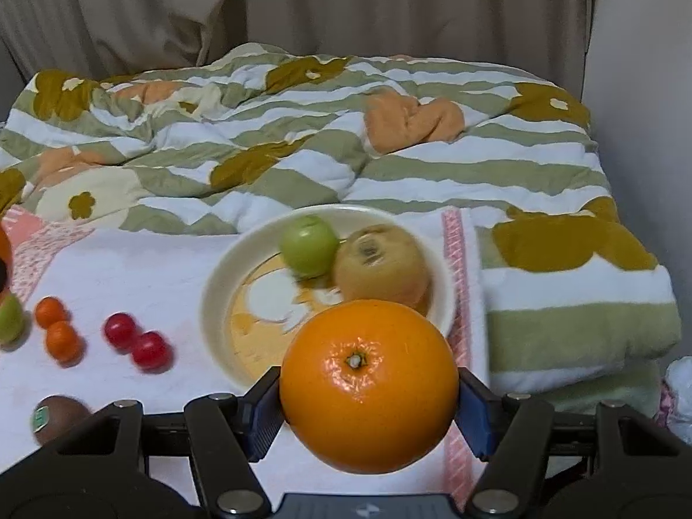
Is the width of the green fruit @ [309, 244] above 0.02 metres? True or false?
True.
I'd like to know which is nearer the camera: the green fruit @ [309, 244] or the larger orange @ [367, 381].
larger orange
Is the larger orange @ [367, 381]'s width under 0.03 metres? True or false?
False.
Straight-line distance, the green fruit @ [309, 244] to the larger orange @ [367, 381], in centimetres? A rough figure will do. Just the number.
25
